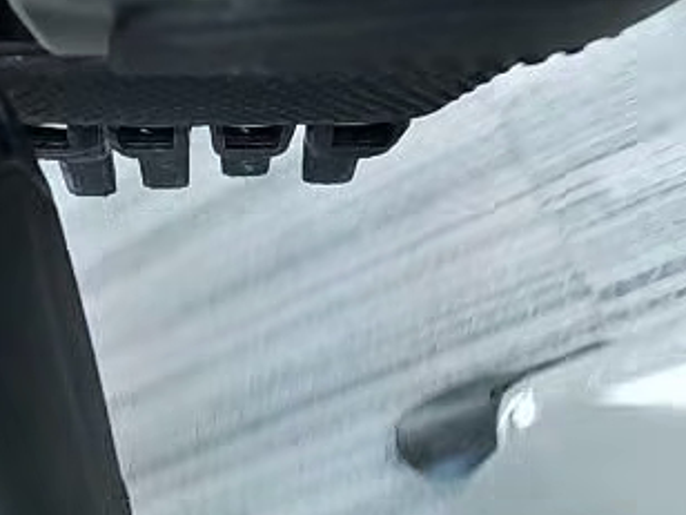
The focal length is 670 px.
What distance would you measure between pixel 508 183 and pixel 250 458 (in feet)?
1.097

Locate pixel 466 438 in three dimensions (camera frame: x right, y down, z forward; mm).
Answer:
(101, 151, 578)

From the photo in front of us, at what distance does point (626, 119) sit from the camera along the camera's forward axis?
613 millimetres

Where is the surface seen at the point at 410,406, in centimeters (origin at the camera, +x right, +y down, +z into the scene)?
(5.7, 13.0, 59.4)

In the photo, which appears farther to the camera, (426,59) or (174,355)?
(174,355)

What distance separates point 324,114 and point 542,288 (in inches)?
21.09

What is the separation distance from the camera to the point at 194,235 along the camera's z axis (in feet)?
2.214

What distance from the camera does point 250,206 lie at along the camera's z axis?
0.668 meters

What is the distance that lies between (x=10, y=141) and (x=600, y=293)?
57.6 centimetres

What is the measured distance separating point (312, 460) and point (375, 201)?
0.799 ft

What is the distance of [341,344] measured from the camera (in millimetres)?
619

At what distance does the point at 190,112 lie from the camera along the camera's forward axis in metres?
0.080

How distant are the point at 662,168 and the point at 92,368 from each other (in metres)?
0.596

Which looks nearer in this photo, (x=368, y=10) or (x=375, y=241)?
(x=368, y=10)

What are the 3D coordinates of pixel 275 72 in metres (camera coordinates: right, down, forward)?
(-0.007, -0.017, 0.066)

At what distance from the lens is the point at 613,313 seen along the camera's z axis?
0.580 metres

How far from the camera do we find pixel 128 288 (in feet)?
2.225

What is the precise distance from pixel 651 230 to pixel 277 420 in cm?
34.4

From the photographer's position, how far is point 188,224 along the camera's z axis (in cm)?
68.0

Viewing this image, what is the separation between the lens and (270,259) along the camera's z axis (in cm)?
65.1

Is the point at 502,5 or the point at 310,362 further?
the point at 310,362
